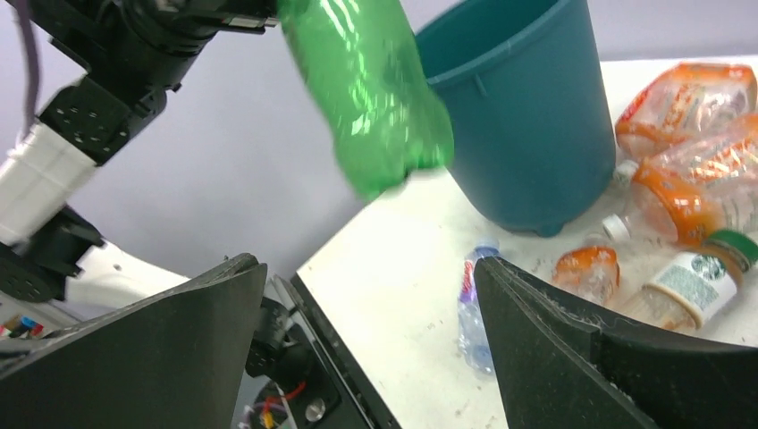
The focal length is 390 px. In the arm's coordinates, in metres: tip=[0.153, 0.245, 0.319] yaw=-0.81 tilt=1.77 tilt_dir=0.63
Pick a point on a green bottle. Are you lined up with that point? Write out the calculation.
Green bottle: at (351, 39)
Going straight down, the gripper lands: below the image
Offset right in the image ≈ 0.025 m
Offset up in the image ≈ 0.090 m
Image right, in the arm's axes = (cos(yaw), sin(yaw)) = (cos(-0.81), sin(-0.81)) = (0.689, -0.724)
Image up, in the arm's axes = (-sin(yaw), cos(yaw)) = (0.724, 0.689)
Move = offset right × image right + offset up × image up = 0.025 × (0.689, -0.724) + 0.090 × (0.724, 0.689) = (0.082, 0.044) m
New position = tip + move = (0.153, 0.245) + (0.082, 0.044) = (0.235, 0.289) m
Distance to move = √(0.082² + 0.044²) = 0.093 m
Lined up (within 0.02 m)? 0.093 ≥ 0.02, so no
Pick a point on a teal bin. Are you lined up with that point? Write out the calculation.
Teal bin: at (509, 51)
Going straight down, the gripper lands: below the image
Offset right in the image ≈ 0.112 m
Offset up in the image ≈ 0.255 m
Image right, in the arm's axes = (cos(yaw), sin(yaw)) = (cos(-0.81), sin(-0.81)) = (0.689, -0.724)
Image up, in the arm's axes = (-sin(yaw), cos(yaw)) = (0.724, 0.689)
Move = offset right × image right + offset up × image up = 0.112 × (0.689, -0.724) + 0.255 × (0.724, 0.689) = (0.262, 0.095) m
New position = tip + move = (0.153, 0.245) + (0.262, 0.095) = (0.415, 0.340) m
Distance to move = √(0.262² + 0.095²) = 0.279 m
Lined up (within 0.02 m)? 0.279 ≥ 0.02, so no
